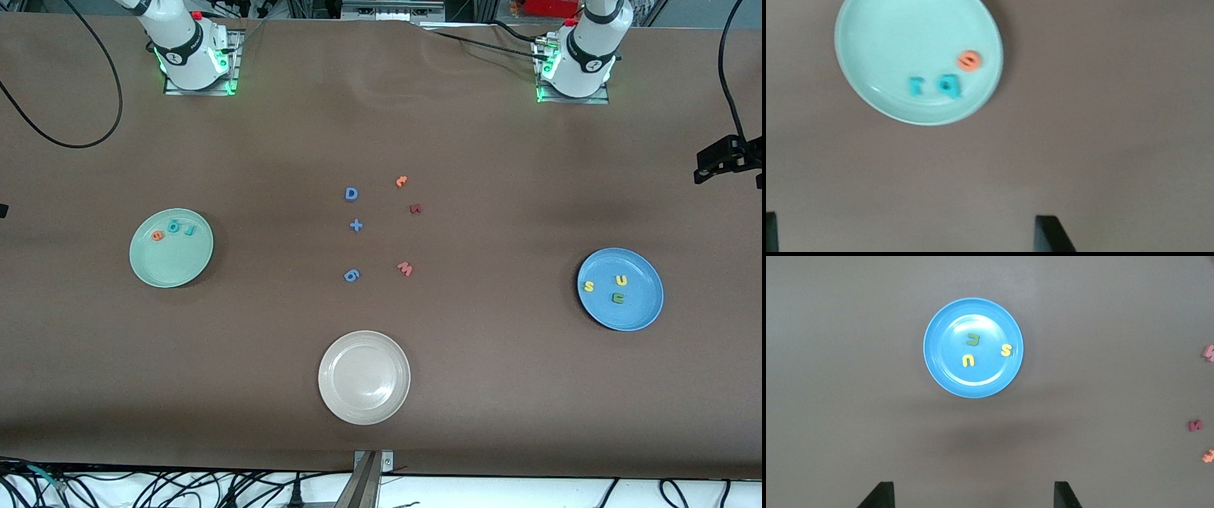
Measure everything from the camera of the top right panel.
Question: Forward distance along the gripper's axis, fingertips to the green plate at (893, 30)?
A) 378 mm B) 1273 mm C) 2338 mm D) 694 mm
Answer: A)

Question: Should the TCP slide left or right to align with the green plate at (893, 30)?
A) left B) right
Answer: A)

